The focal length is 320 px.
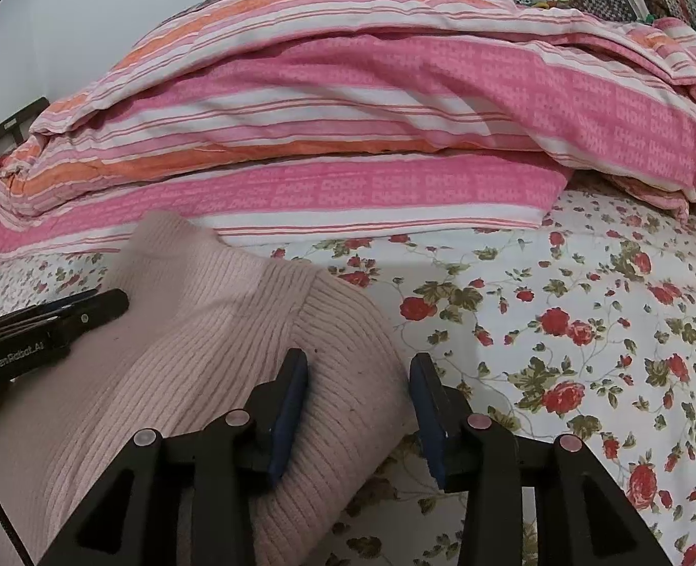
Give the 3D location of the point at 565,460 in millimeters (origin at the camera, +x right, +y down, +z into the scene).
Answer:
(54, 45, 56)

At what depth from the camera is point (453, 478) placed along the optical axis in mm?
64

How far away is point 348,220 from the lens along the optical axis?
0.222m

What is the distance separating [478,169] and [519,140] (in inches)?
1.69

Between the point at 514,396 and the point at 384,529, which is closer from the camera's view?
the point at 384,529

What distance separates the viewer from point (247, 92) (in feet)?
0.737

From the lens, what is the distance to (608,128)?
0.160 metres

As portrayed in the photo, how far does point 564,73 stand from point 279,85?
8.93 inches

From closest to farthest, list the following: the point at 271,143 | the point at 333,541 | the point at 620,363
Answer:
the point at 333,541, the point at 620,363, the point at 271,143

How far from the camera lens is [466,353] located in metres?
0.139

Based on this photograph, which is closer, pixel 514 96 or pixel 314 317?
pixel 314 317

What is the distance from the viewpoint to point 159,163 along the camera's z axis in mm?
288

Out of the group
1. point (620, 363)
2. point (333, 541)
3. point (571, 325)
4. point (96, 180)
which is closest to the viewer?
point (333, 541)

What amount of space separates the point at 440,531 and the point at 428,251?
0.157 metres

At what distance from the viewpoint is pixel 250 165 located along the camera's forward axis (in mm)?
288

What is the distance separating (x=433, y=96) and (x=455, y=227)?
0.099 metres

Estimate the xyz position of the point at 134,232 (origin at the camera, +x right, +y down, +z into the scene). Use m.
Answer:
(-0.172, -0.040, 0.210)

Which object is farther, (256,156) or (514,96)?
(256,156)

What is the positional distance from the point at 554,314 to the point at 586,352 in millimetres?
29

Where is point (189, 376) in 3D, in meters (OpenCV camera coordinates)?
(-0.069, 0.040, 0.121)

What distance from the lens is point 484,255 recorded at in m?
0.186

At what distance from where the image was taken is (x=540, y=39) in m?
0.162

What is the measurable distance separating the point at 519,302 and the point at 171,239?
9.19 inches
